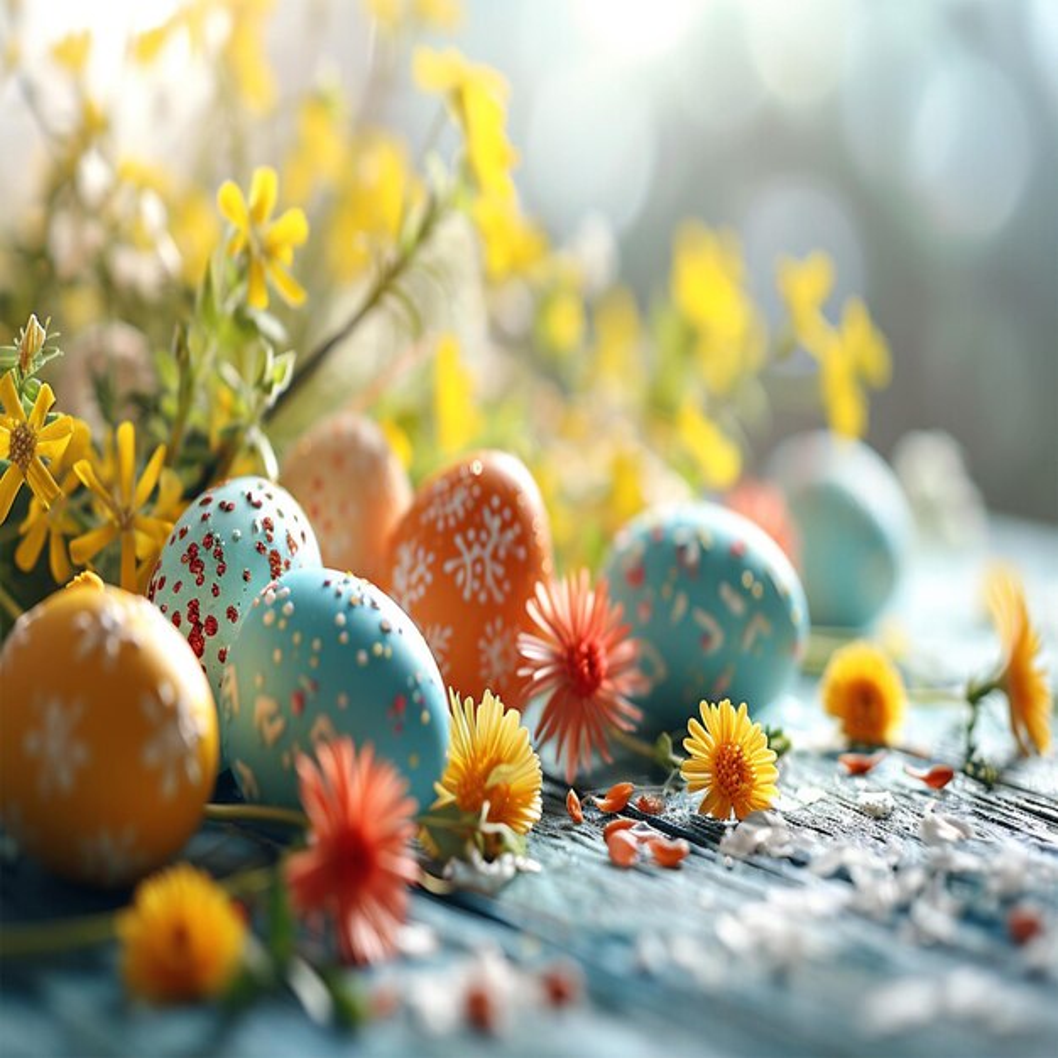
Operator: What's the distance to the yellow blossom @ (1019, 665) from the camera position?
Robot: 48.7 centimetres
Operator: Range to the teal egg with white dots @ (330, 685)?
Robot: 39.6 centimetres
Operator: which of the decorated easter egg @ (472, 567) and the orange daisy flower @ (355, 849) does the camera see from farther away
Robot: the decorated easter egg
Operator: Which of pixel (839, 681) or the white egg with red speckles @ (229, 561) is the shorter distance from the camera?
Robot: the white egg with red speckles @ (229, 561)
Operator: Which is the more distant of pixel (347, 708) and pixel (666, 403)?
Robot: pixel (666, 403)
